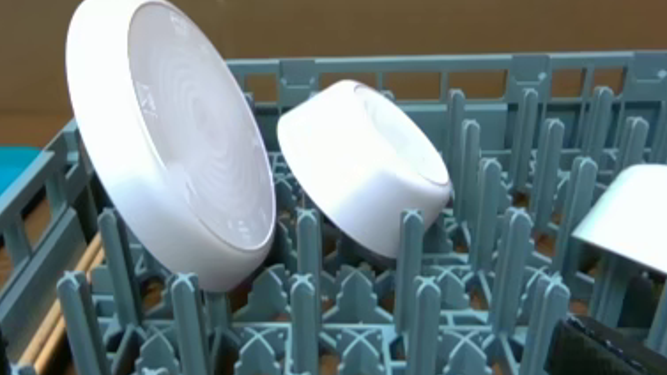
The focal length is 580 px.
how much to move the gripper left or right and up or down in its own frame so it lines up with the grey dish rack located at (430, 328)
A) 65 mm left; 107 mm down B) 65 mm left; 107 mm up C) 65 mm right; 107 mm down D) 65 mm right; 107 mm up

C)

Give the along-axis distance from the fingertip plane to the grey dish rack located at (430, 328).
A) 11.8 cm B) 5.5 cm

A)

